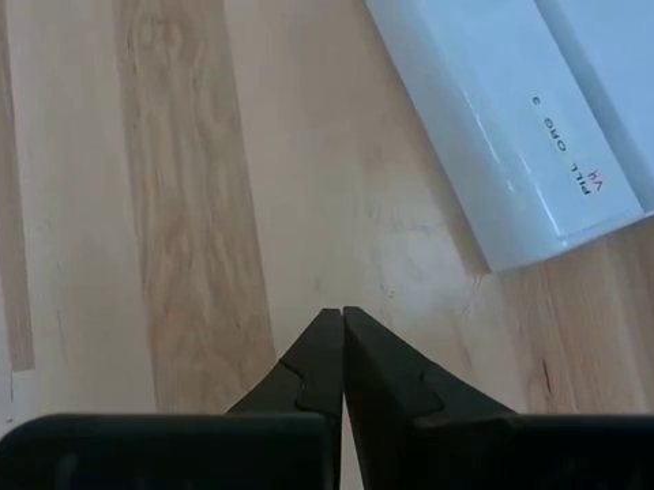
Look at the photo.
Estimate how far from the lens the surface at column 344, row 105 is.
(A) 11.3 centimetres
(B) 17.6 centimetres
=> B
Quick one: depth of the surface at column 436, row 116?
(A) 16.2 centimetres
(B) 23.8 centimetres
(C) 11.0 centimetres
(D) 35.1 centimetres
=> A
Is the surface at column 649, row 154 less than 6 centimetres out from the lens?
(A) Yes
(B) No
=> B
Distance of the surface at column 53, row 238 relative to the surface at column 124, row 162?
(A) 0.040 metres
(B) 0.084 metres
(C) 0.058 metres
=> A
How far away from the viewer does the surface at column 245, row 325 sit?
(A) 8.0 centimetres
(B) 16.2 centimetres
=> B
